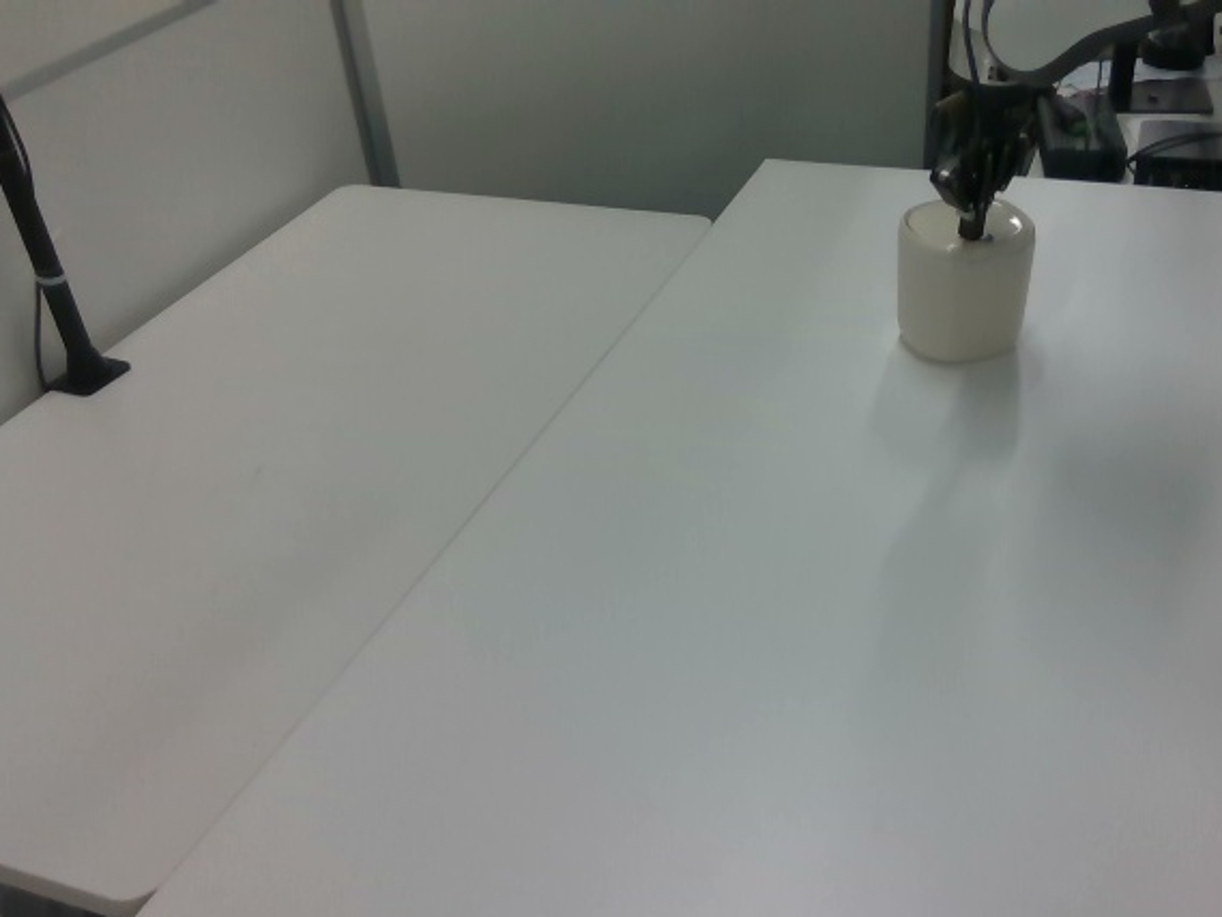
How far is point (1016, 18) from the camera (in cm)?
103.3
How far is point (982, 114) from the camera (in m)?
1.219
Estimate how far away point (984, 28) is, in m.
1.066
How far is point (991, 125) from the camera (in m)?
1.225
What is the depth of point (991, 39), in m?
1.061
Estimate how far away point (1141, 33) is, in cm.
99.4
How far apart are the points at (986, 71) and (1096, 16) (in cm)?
18.7
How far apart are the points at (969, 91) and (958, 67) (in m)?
0.033
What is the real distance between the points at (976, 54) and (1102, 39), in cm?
18.3
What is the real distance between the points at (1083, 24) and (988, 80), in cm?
18.1
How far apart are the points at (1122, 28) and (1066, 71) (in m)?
0.060
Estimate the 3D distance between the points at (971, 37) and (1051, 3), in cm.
16.1
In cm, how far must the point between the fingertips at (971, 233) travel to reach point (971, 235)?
1.3
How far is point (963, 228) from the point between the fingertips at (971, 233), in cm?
1.7
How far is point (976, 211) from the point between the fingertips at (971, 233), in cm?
3.4
